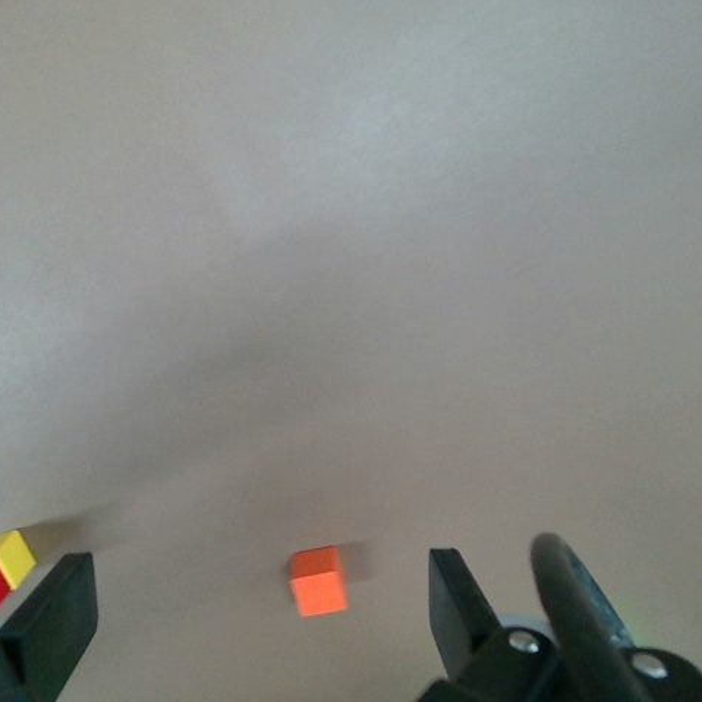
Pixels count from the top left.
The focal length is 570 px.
Tap the yellow block at <13, 559> on its side nearest the orange-red cube at <317, 578>. Does it scoot right or left as the camera sees it? -> left
If the robot finishes with the yellow block at <13, 559> and moves on to the orange-red cube at <317, 578>, is its sideways motion in the image to the left or right? -> right
